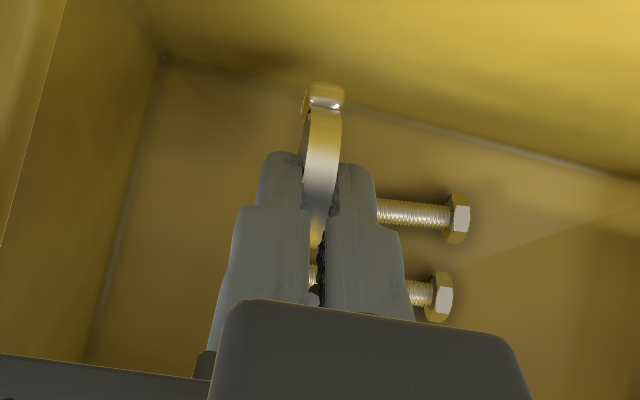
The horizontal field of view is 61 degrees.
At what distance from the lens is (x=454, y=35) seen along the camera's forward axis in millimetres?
135

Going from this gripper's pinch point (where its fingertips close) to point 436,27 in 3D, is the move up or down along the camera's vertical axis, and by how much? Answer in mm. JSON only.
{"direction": "up", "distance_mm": 42}

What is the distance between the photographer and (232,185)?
8.31 inches

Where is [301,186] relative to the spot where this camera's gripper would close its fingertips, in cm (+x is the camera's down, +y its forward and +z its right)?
(-0.3, -2.2, -0.2)

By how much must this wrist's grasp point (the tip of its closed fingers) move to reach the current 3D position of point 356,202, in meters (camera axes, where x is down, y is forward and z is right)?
(0.001, -0.024, 0.012)

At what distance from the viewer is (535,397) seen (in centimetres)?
22.3

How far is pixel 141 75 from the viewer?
0.626ft

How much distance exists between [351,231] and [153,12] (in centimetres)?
9.9

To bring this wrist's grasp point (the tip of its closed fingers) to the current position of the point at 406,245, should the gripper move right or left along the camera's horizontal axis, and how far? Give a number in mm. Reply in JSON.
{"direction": "right", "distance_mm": 38}

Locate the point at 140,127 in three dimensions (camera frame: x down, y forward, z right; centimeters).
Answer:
(-2.8, 20.5, -6.8)

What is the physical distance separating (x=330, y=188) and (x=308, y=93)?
0.04 metres

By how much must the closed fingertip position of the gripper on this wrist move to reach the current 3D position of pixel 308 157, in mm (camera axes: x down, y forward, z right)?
(-11, -16, 0)

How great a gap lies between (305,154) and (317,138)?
37 millimetres

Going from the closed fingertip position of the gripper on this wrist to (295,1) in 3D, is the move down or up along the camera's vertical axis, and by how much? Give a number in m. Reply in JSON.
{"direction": "up", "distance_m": 0.050}

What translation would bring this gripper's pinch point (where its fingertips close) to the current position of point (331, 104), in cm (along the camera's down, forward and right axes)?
(-2.8, 0.4, 0.6)

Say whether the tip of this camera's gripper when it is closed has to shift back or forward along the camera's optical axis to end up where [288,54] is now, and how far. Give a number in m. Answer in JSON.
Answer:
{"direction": "forward", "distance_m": 0.020}

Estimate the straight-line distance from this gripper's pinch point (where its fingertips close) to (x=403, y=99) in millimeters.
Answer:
63

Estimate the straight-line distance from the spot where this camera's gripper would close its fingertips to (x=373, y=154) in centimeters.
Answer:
6.7

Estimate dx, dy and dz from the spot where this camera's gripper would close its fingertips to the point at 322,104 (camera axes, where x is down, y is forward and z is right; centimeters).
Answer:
(-2.8, 0.4, 0.3)

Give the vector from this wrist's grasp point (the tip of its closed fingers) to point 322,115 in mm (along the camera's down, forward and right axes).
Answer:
(-23, -7, 3)
